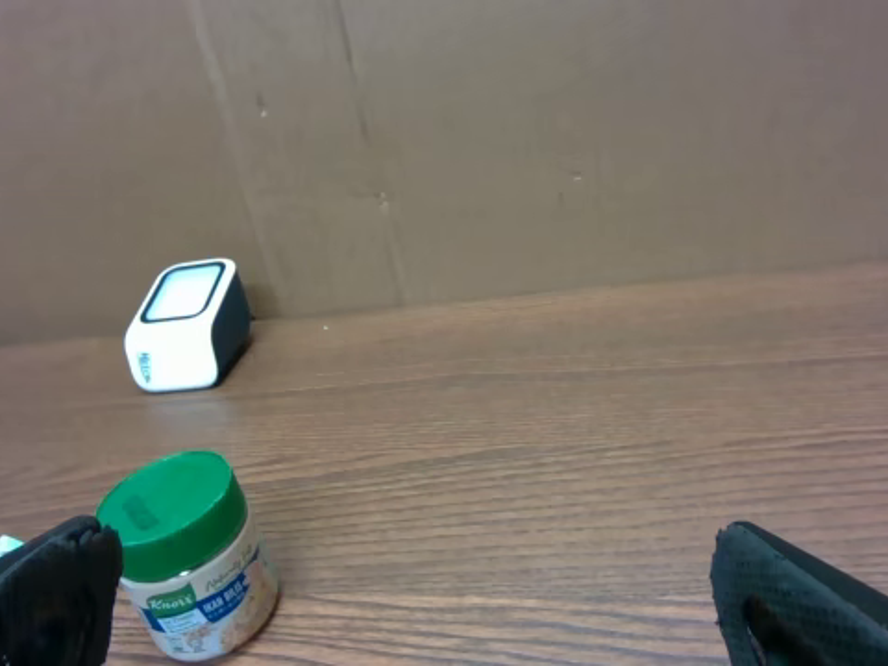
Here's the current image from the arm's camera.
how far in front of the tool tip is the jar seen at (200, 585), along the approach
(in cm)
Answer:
13 cm
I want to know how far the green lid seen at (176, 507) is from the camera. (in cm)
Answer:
28 cm
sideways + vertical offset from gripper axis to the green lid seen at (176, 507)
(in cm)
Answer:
left by 12 cm / down by 12 cm
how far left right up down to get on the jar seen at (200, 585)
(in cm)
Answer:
left by 11 cm / down by 15 cm
